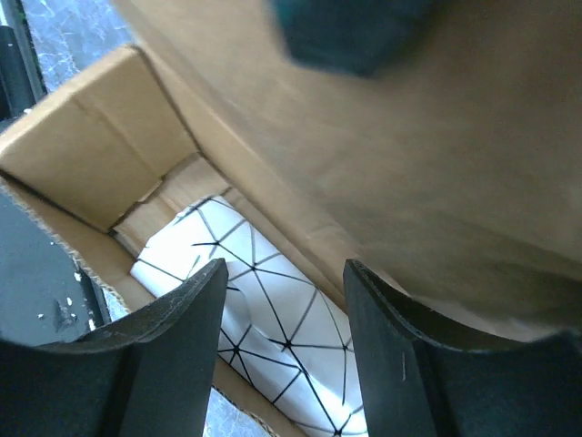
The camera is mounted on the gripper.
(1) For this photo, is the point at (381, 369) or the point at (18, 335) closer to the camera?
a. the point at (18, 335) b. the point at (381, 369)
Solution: b
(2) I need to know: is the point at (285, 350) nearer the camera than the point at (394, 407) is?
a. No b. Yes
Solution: a
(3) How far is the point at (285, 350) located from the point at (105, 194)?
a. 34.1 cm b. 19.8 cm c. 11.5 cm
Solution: c
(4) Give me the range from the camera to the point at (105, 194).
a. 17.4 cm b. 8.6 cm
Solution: a
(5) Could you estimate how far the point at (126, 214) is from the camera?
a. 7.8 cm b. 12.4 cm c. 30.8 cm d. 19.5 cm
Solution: d
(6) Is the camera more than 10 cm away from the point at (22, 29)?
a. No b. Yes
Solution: b
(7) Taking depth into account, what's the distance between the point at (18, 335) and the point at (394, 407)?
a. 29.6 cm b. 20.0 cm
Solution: b
